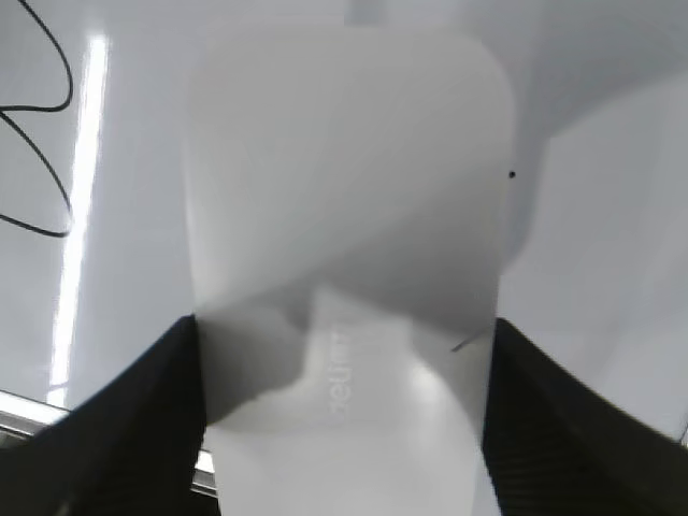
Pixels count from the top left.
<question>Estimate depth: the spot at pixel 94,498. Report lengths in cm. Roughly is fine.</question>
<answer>It's roughly 7cm from the lens.</answer>
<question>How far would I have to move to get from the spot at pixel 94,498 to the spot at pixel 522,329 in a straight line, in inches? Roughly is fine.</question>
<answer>Close to 7in.</answer>
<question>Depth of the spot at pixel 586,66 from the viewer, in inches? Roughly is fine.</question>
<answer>7in from the camera.</answer>
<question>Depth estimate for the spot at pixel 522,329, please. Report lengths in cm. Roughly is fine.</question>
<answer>21cm from the camera.</answer>
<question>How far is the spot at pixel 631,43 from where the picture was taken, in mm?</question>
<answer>The depth is 170mm.</answer>
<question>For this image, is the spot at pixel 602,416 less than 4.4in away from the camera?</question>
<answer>Yep</answer>
